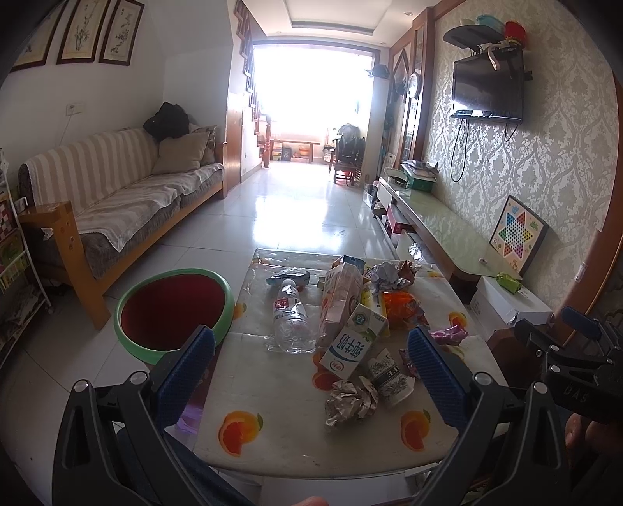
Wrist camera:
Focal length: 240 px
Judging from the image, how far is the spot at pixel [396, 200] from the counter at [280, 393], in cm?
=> Around 151.5 centimetres, point to point.
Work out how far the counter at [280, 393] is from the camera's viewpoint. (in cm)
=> Its depth is about 30.4 centimetres.
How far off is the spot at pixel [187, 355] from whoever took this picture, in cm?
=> Approximately 8.1 centimetres.
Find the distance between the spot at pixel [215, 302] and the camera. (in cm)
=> 48.6 centimetres, roughly.
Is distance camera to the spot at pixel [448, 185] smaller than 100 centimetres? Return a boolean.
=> false
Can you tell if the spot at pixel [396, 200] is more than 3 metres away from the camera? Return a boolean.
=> false
